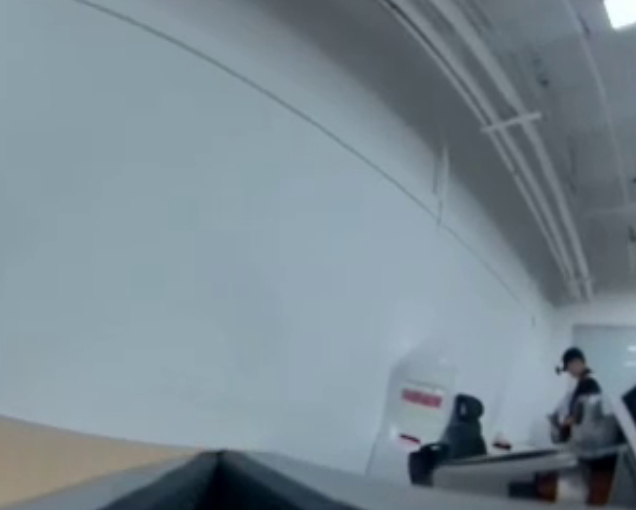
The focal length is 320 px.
- Any idea how far the spot at pixel (485,214) is from the spot at pixel (468,244) (cm)?
= 49.6
- what depth is the spot at pixel (216,190) at
[cm]
= 103.6
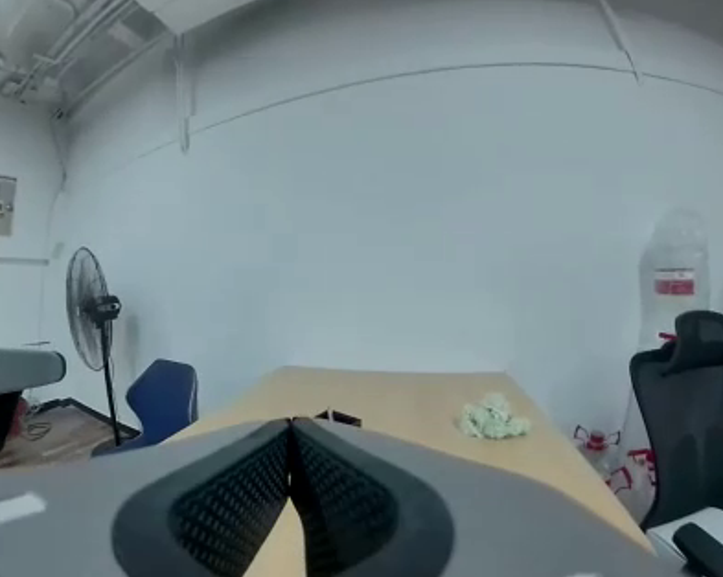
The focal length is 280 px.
- Any idea how far the spot at pixel (372,37) is from the spot at pixel (243,247) (cm)?
= 128.7
- what depth is the spot at pixel (72,151) at
[cm]
= 152.1
